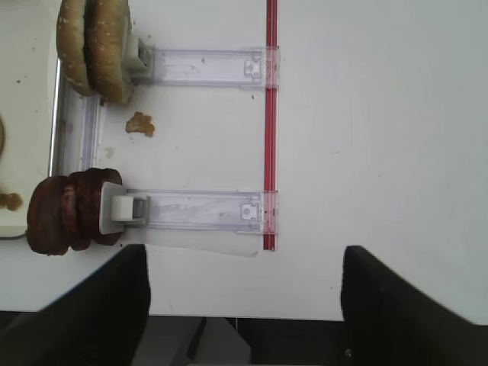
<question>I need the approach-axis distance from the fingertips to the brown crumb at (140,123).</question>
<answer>Around 23.4cm to go.</answer>
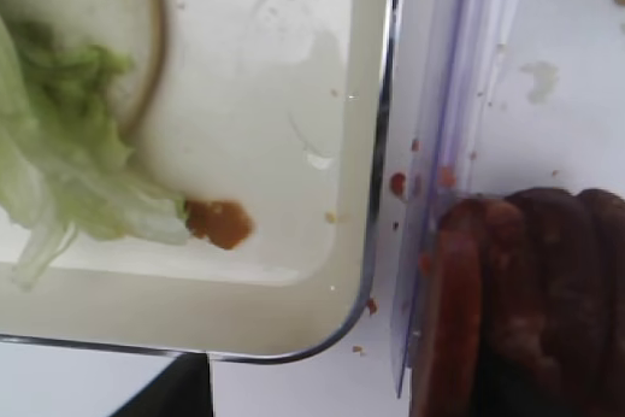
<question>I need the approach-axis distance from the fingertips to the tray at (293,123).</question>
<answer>Around 5.7cm to go.</answer>
